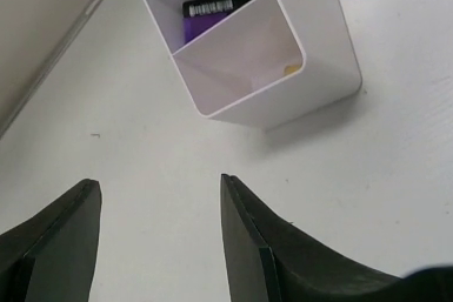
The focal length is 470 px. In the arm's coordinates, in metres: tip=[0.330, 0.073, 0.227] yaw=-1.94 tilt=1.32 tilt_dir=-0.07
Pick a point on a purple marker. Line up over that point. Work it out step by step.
Purple marker: pixel (215, 6)
Going straight down, the gripper lands at: (430, 224)
Offset right in the picture ≈ -0.096 m
Offset up in the picture ≈ 0.165 m
Picture right, in the arm's axes = (cos(yaw), sin(yaw)) = (cos(-1.94), sin(-1.94)) = (-0.361, -0.933)
Picture up, in the arm's axes = (-sin(yaw), cos(yaw)) = (0.933, -0.361)
Move = offset right × picture right + offset up × picture up = -0.096 × (-0.361, -0.933) + 0.165 × (0.933, -0.361) = (0.189, 0.030) m
Goal = tip + move = (0.330, 0.073) + (0.189, 0.030) = (0.519, 0.103) m
Length of the move = √(0.189² + 0.030²) = 0.191 m
Lined up already (within 0.02 m)? 0.191 ≥ 0.02, so no
